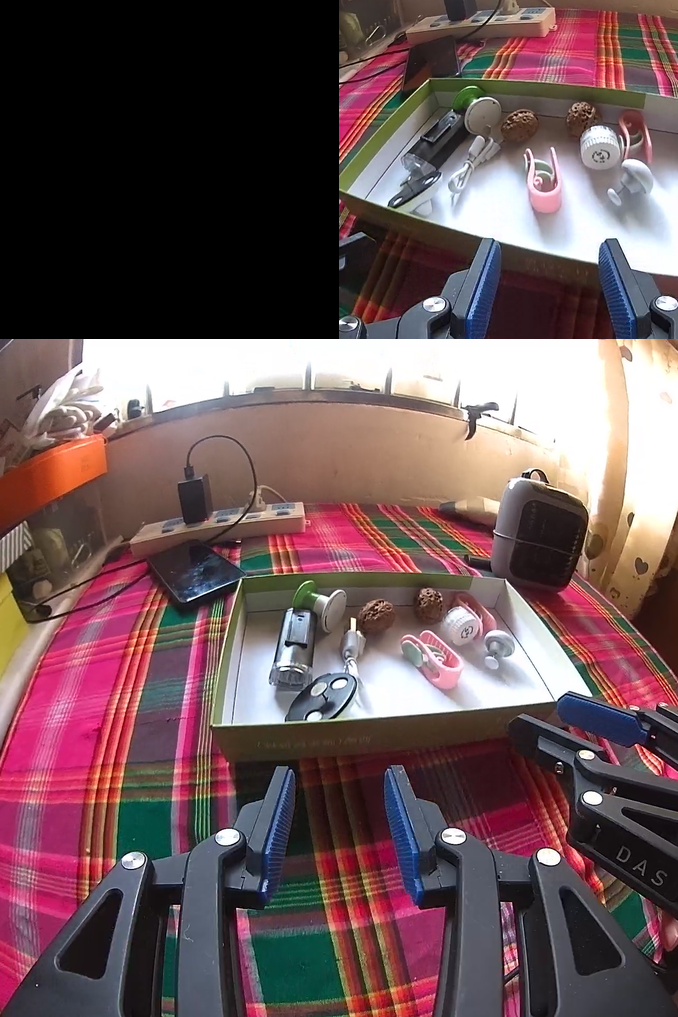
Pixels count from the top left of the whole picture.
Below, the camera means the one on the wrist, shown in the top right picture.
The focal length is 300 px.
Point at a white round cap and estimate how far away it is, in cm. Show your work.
Pixel: (599, 146)
Edge pixels: (596, 126), (603, 170)
Apparent size = sqrt((603 - 596)^2 + (170 - 126)^2) = 45 px
Actual size: about 3.2 cm
Distance from the camera = focal length * actual size / apparent size = 300 * 3.2 / 45 = 21.3 cm
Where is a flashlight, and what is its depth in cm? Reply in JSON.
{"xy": [432, 149], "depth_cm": 21.7}
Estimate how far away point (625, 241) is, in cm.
17.4
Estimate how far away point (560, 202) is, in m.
0.192
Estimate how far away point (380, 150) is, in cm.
22.4
